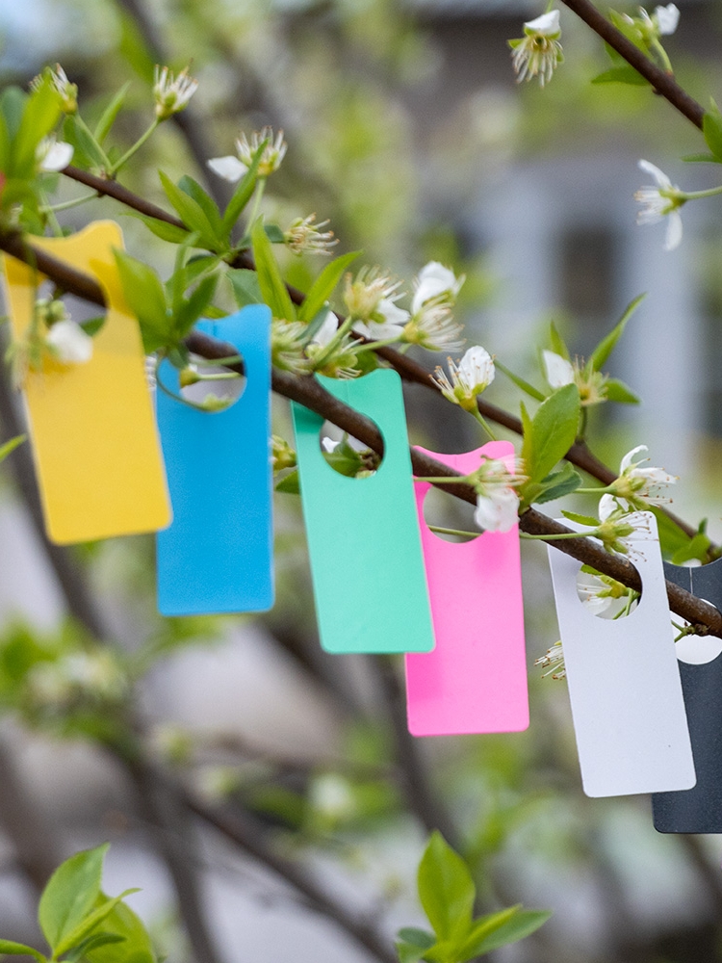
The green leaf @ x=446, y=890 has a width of 0.014 m.
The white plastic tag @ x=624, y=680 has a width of 0.025 m.
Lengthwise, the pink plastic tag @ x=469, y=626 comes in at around 0.066 m.
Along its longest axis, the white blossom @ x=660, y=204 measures 0.025 m.
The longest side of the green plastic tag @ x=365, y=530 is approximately 0.060 m.
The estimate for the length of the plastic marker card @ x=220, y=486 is 0.066 m.
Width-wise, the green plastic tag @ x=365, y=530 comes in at 0.024 m.
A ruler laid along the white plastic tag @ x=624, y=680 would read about 0.064 m.
